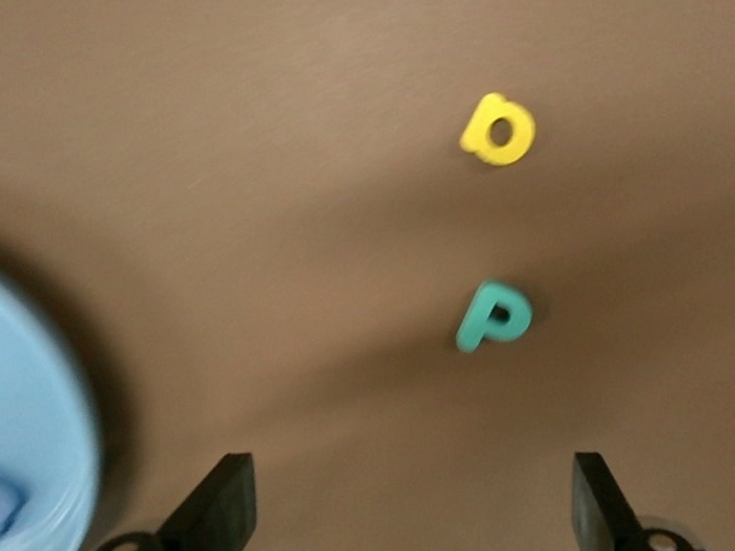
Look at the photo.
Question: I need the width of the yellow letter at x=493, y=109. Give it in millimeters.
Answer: Roughly 26 millimeters.

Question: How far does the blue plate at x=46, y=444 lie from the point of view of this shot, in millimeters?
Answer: Looks like 241 millimeters.

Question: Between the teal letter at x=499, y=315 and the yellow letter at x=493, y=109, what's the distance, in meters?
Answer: I'd say 0.087 meters.

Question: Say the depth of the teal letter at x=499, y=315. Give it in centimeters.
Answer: About 23.9 centimeters from the camera.

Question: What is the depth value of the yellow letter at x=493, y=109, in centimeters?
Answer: Depth: 21.3 centimeters.

